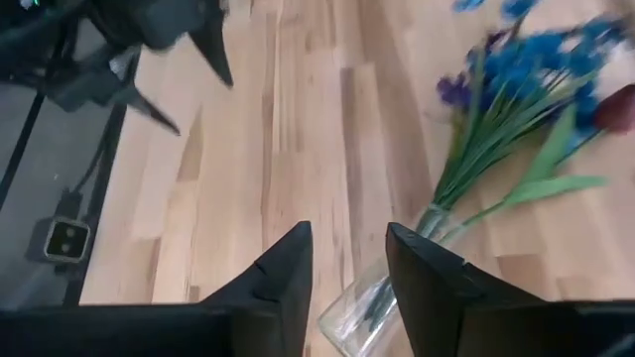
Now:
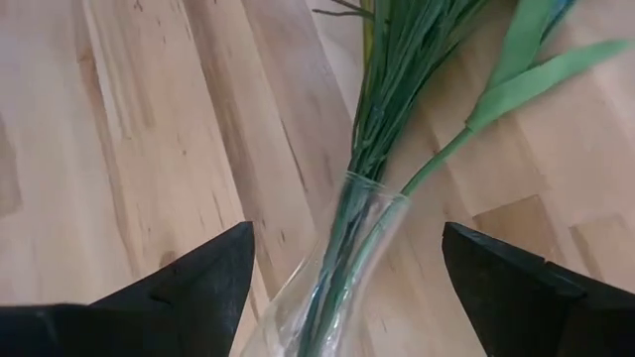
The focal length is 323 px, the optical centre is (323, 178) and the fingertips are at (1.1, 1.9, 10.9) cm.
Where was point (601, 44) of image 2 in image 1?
[591, 177]
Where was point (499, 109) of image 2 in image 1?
[524, 196]
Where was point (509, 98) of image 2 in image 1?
[531, 192]
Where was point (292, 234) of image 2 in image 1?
[378, 237]
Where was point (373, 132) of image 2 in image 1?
[450, 188]
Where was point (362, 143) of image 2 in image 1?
[443, 192]
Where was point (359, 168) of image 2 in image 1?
[439, 203]
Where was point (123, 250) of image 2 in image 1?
[260, 223]
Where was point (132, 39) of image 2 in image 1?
[301, 99]
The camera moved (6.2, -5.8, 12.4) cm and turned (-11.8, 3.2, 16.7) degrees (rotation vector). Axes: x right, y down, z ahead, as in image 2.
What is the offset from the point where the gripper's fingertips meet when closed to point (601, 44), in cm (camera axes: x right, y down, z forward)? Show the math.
Same point in image 1: (591, 177)
Lens distortion: small
With the camera's turn undone = (591, 177) rotated by (11.8, -3.2, -16.7) degrees = (552, 36)
Shift in x = 552 - 601 = -49 px
Pixels from centre = 552 - 323 = 229 px
Depth = (focal length * move right - pixels from centre * move ahead) / shift = (323 * 6.2 - 229 * 12.4) / (-49) = (2002.6 - 2839.6) / (-49) = -837 / (-49) = 17.1 cm
Right of the camera: about 14.9 cm
Down from the camera: about -7.2 cm
Offset = (right, down, depth) - fingertips = (14.9, -7.2, 17.1) - (1.1, 1.9, 10.9) = (13.8, -9.1, 6.2) cm
Between the fingers? no
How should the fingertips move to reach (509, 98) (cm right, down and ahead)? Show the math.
Same point in image 1: (531, 192)
Lens distortion: small
With the camera's turn undone = (531, 192) rotated by (11.8, -3.2, -16.7) degrees = (498, 68)
Shift in y = 68 - 98 = -30 px
Pixels from centre = 68 - 178 = -110 px
Depth = (focal length * move down - pixels from centre * move ahead) / shift = (323 * (-5.8) - (-110) * 12.4) / (-30) = (-1873.4 - (-1364)) / (-30) = -509.4 / (-30) = 17.0 cm
Right of the camera = (x - centre x) * depth / focal length = (509 - 323) * 17.0 / 323 = 9.8 cm
Down from the camera = (y - centre y) * depth / focal length = (98 - 178) * 17.0 / 323 = -4.2 cm
Offset = (right, down, depth) - fingertips = (9.8, -4.2, 17.0) - (1.1, 1.9, 10.9) = (8.7, -6.1, 6.1) cm
Between the fingers? no
